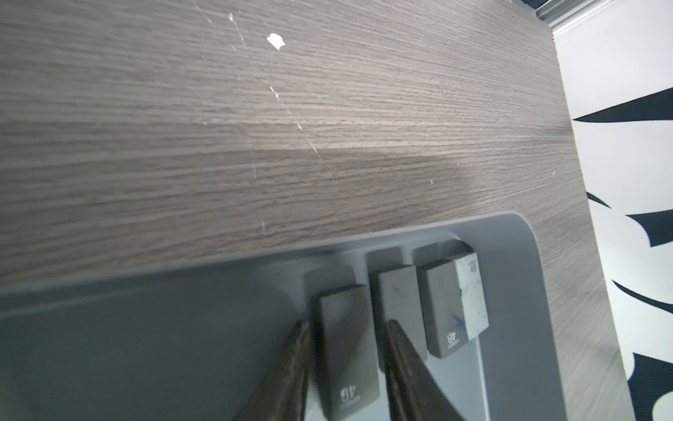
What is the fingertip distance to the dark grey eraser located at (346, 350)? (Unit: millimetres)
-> 5 millimetres
